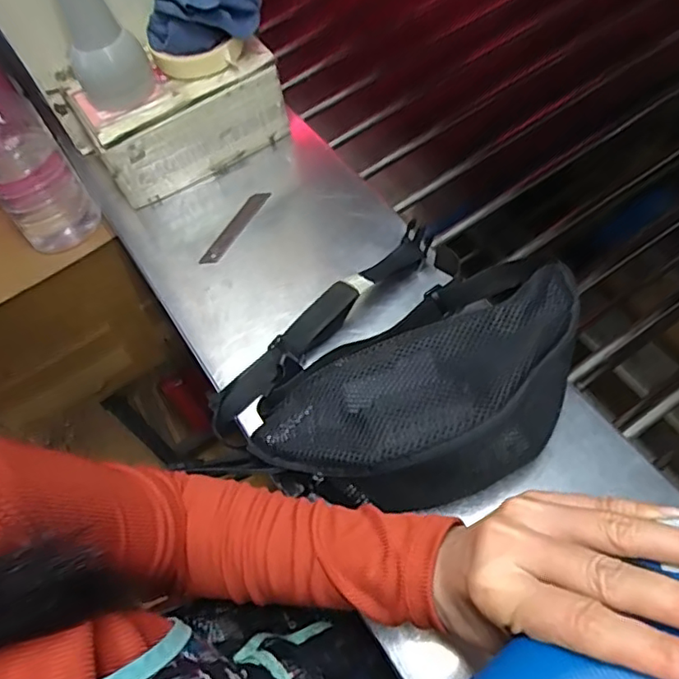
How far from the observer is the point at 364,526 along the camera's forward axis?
33.5 centimetres

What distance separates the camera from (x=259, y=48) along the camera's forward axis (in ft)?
1.88

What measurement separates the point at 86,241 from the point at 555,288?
56.0cm

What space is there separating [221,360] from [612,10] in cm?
70.9

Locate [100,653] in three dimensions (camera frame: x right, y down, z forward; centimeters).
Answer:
(-9.3, 12.2, 23.0)

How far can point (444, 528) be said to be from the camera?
0.31m

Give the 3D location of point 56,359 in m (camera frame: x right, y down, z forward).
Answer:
(-0.386, 0.027, 0.805)

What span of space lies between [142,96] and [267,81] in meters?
0.12

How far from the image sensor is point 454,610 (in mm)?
272

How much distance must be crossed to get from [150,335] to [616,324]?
0.90 m

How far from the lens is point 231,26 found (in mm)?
561

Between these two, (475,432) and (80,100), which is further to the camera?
(80,100)

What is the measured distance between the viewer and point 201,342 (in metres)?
0.53

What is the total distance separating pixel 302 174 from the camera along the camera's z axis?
68.1 centimetres

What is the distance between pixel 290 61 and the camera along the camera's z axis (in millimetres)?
786

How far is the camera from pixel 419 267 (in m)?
0.54

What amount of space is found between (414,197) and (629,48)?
1.219 feet

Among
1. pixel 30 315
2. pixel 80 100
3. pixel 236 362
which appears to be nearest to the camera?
pixel 236 362

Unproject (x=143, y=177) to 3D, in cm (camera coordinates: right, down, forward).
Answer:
(-19.7, -16.2, 59.3)

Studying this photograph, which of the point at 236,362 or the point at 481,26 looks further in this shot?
the point at 481,26

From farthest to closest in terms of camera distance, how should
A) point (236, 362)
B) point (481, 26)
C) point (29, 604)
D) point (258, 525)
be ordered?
point (481, 26) → point (236, 362) → point (258, 525) → point (29, 604)

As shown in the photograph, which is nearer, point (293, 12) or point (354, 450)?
point (354, 450)

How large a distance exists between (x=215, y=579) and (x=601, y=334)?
1034 mm
